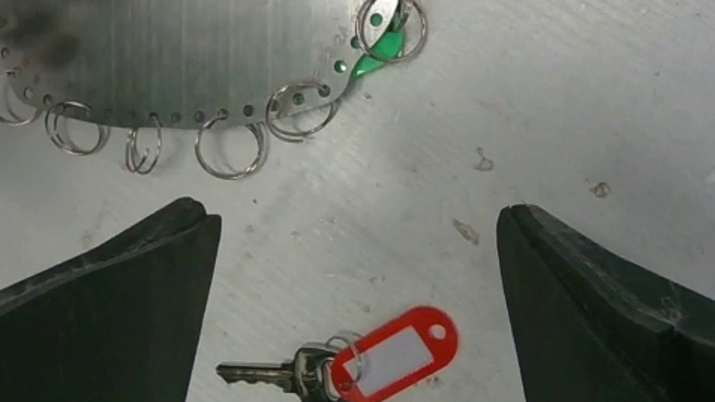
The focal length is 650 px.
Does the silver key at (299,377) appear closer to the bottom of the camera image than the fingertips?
Yes.

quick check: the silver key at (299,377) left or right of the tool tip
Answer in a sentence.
To line up with the silver key at (299,377), the gripper must shift left.

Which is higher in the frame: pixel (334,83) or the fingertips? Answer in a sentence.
Pixel (334,83) is higher in the frame.

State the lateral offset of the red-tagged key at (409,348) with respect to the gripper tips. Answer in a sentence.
I need to move sideways to line up with the red-tagged key at (409,348), and the move is 1.8 centimetres to the right.

